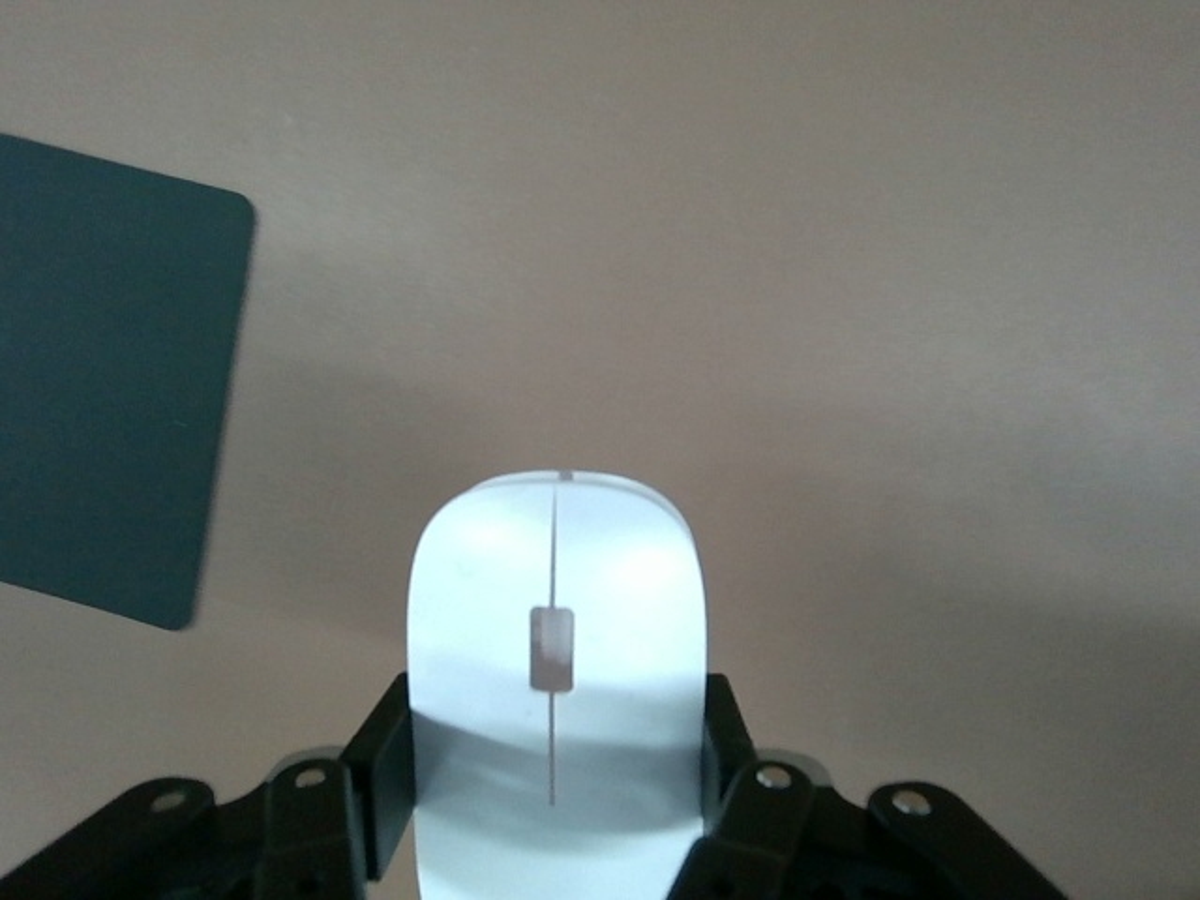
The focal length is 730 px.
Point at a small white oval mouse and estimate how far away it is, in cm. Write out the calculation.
Position in the image: (555, 591)
Opposite edges: (409, 686), (704, 686)
Apparent size = 704 - 409 = 295 px
True size: about 5.4 cm
Distance from the camera = focal length * true size / apparent size = 730 * 5.4 / 295 = 13.4 cm
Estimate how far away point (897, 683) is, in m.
0.33
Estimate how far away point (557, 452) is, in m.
0.32
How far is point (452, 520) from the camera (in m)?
0.13
